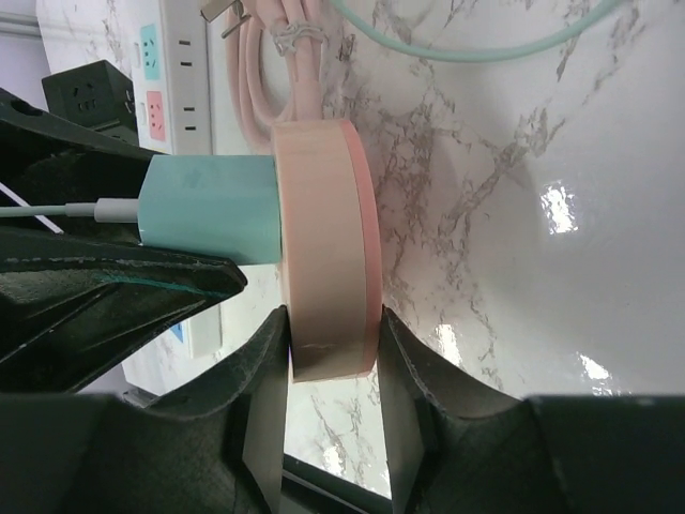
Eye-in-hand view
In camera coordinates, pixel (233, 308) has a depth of 337 mm.
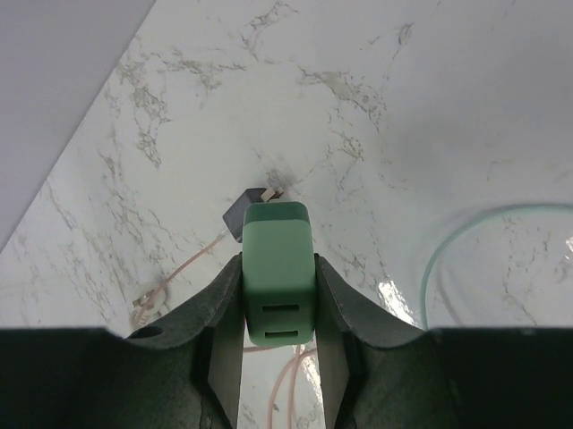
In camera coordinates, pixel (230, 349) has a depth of 105 mm.
